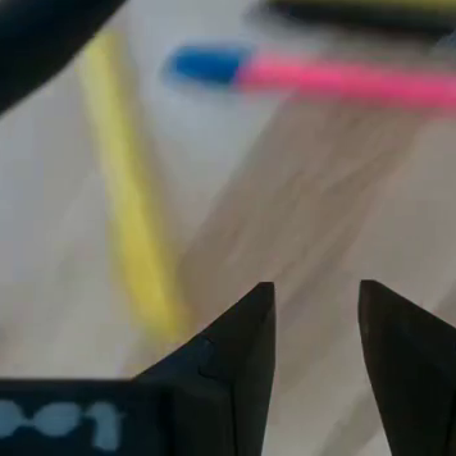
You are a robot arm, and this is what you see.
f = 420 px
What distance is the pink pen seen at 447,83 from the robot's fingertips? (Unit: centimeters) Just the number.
8.5
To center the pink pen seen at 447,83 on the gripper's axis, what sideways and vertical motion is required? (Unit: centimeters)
4.5 right; 5.4 up
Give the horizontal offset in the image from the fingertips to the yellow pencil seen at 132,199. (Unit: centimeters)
6.2 left
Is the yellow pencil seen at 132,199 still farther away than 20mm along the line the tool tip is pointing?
yes
